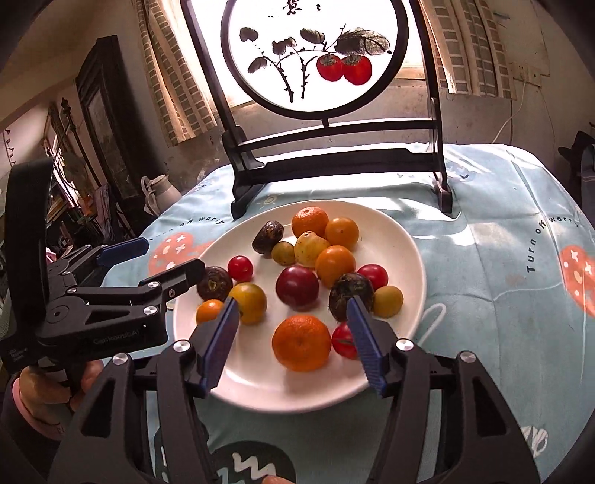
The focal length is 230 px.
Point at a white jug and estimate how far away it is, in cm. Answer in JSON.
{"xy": [160, 192], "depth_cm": 86.9}
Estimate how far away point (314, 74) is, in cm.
26.5
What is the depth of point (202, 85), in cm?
85.3
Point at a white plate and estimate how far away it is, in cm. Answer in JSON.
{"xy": [255, 382], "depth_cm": 16.3}
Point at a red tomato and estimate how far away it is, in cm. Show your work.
Pixel: (240, 269)
Endpoints: (227, 268), (253, 268)
Span in pixels = 253 - 227 = 26 px
Actual span ≈ 2.9 cm
Distance = focal length · actual span / span in pixels = 230 · 2.9 / 26 = 25.7 cm
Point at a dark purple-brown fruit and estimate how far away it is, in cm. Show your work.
Pixel: (352, 285)
Endpoints: (328, 304), (372, 286)
Span in pixels = √((372 - 328)² + (304 - 286)²) = 48 px
Actual span ≈ 3.9 cm
Distance = focal length · actual span / span in pixels = 230 · 3.9 / 48 = 18.7 cm
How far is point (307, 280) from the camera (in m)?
0.20
